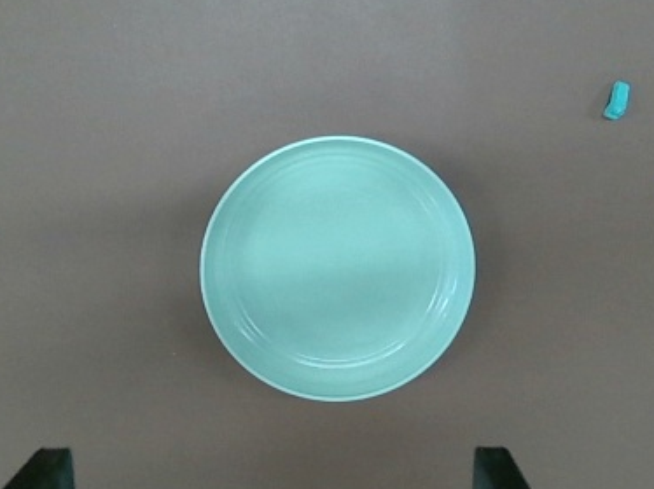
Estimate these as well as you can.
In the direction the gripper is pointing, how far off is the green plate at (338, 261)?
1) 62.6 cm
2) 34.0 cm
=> 2
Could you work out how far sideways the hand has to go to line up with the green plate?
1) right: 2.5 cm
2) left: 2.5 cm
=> 1
